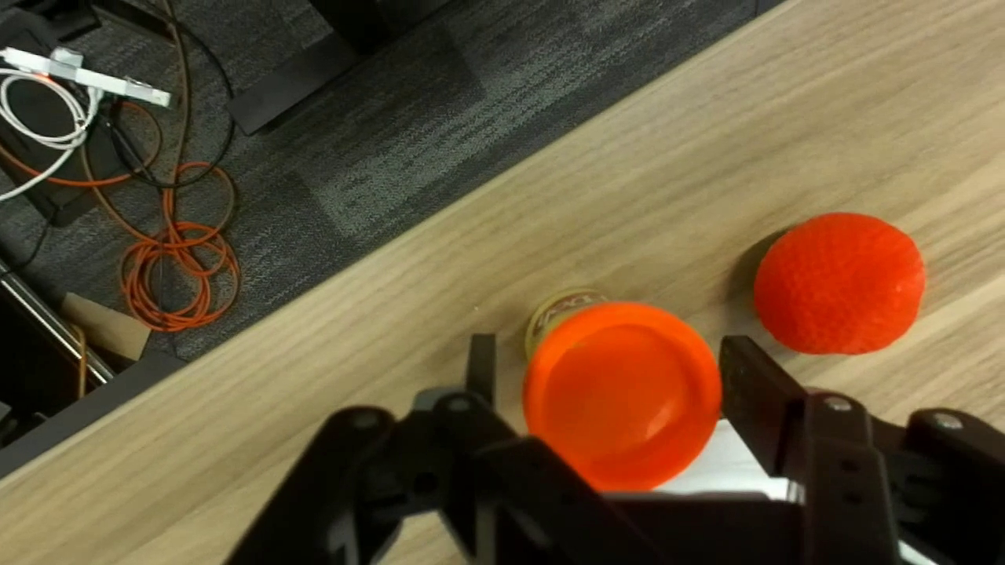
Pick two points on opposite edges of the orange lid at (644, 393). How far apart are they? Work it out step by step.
Physical span ≈ 5.1 cm
Edges: (524, 385), (720, 399)
Span in the image = √((720 - 524)² + (399 - 385)²) = 196 px
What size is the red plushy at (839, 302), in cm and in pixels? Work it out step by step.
Physical span ≈ 4.2 cm
Edges: (838, 354), (841, 212)
Span in the image = √((841 - 838)² + (354 - 212)²) = 142 px
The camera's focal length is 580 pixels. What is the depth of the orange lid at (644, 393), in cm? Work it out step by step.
Depth = focal length · physical span / span in the image = 580 · 5.1 / 196 = 15.1 cm
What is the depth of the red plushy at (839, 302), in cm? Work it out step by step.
Depth = focal length · physical span / span in the image = 580 · 4.2 / 142 = 17.2 cm
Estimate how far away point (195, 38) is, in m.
1.125
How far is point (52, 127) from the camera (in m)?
1.133
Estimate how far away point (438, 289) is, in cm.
19.1
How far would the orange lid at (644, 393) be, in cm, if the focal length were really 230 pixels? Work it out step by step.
Depth = focal length · physical span / span in the image = 230 · 5.1 / 196 = 6.0 cm
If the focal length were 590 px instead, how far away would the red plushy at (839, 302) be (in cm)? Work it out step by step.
Depth = focal length · physical span / span in the image = 590 · 4.2 / 142 = 17.5 cm
